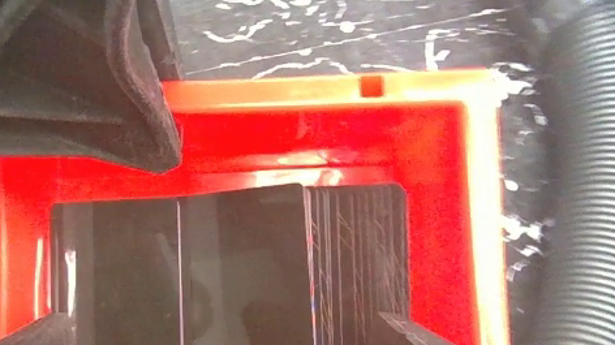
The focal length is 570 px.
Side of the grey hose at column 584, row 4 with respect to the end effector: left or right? right
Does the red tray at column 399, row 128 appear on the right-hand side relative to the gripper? yep
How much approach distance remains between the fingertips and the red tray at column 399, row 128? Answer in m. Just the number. 0.062
